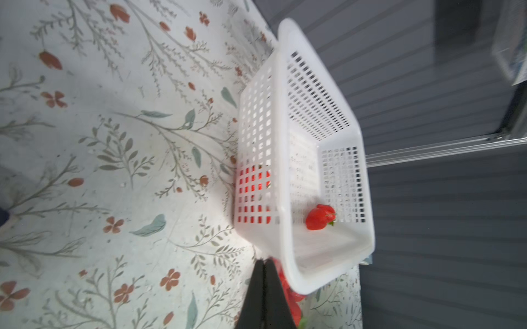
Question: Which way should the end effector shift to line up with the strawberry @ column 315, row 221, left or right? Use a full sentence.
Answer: For alignment with the strawberry @ column 315, row 221, the direction of travel is right.

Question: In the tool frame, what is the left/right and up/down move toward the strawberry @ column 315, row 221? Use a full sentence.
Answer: To center the strawberry @ column 315, row 221 on the tool axis, the gripper moves 4.0 inches right and 6.5 inches down.

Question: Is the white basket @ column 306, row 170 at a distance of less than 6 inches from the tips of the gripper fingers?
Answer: no

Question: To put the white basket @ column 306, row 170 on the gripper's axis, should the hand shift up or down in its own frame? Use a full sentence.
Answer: For pointing at the white basket @ column 306, row 170, the required vertical shift in the tool frame is down.

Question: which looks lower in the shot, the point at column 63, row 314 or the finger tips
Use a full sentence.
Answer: The point at column 63, row 314 is lower in the shot.

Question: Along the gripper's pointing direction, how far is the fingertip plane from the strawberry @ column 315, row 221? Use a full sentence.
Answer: The axial distance from the jaws to the strawberry @ column 315, row 221 is 8.3 inches.

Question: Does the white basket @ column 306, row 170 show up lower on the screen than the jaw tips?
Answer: No.

